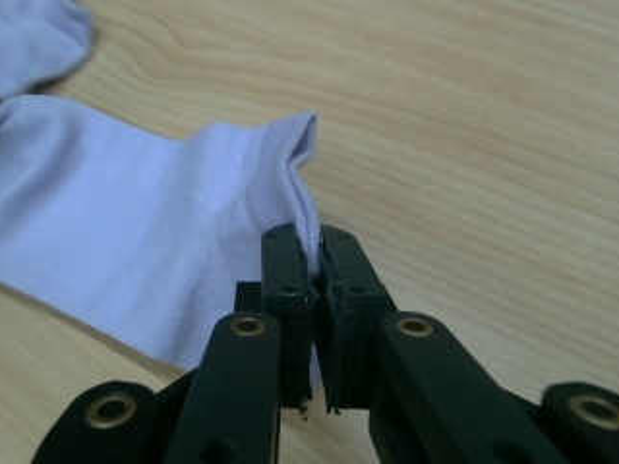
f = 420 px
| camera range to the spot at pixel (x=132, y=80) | 205 millimeters |
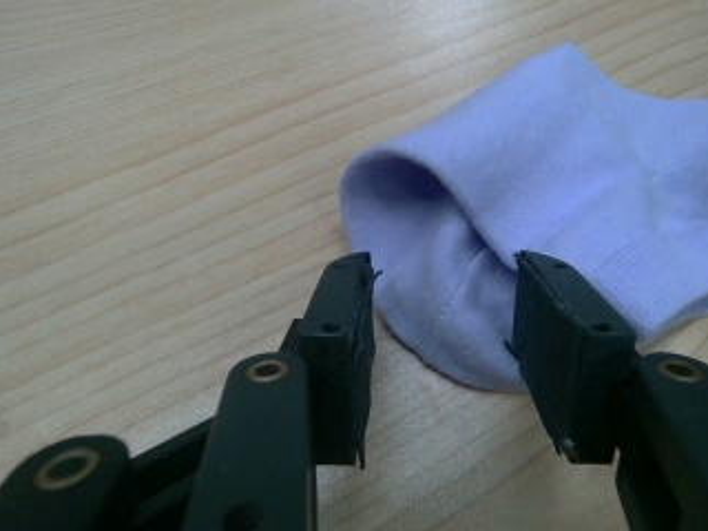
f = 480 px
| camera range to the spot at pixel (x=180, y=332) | 122 millimeters |
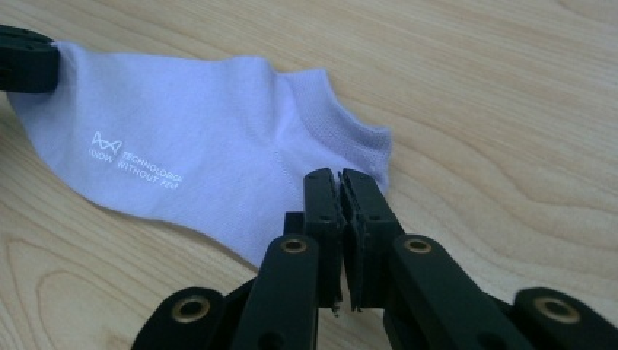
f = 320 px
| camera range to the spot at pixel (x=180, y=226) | 120 millimeters |
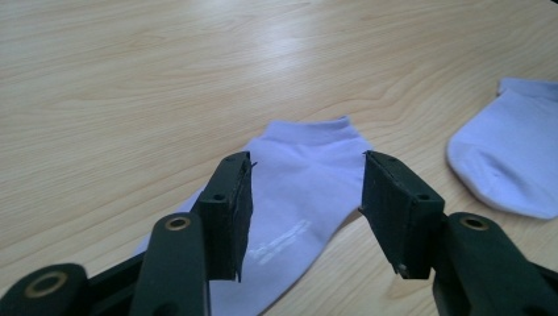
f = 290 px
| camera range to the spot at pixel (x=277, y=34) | 291 millimeters |
